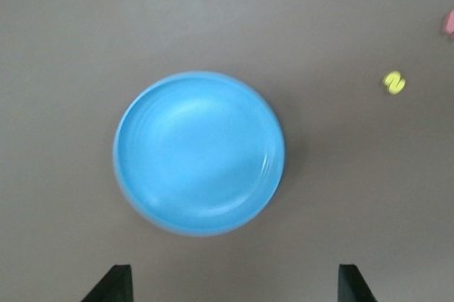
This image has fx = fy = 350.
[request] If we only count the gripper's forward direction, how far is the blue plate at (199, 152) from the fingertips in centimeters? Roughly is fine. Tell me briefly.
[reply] Around 27 centimeters to go.
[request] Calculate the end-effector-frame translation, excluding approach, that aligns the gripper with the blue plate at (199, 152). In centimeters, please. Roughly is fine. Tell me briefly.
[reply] Slide 6 centimeters to the left and 2 centimeters up.
